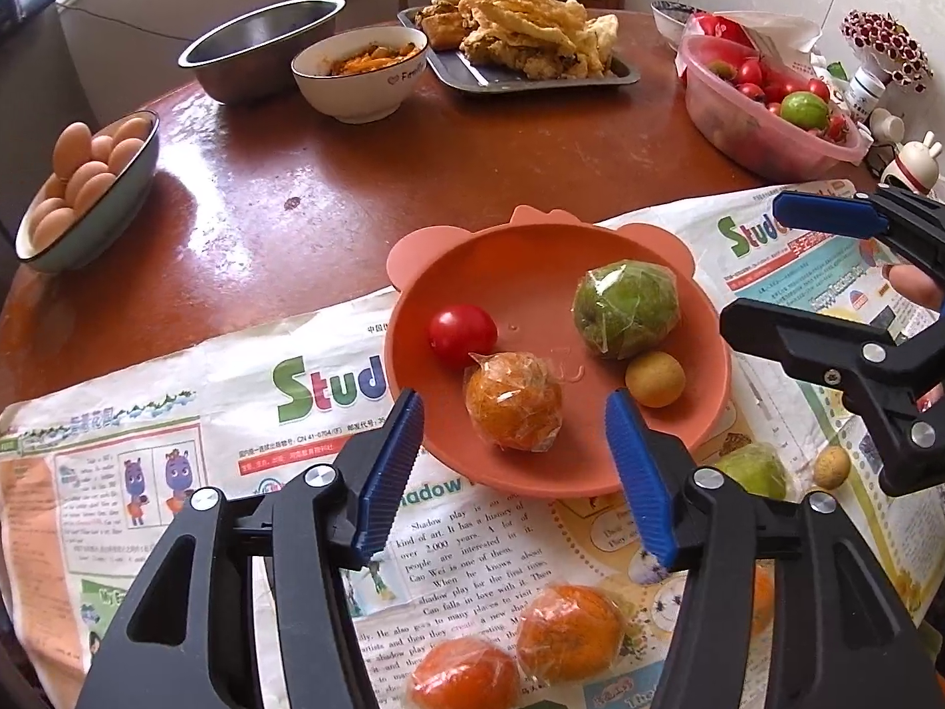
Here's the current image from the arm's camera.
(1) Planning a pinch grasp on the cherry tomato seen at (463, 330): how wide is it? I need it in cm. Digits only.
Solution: 2.9
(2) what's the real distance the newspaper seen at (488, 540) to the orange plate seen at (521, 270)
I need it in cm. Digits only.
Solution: 13.2
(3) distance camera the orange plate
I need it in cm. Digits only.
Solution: 21.2
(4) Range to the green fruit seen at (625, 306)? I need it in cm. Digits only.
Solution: 17.1
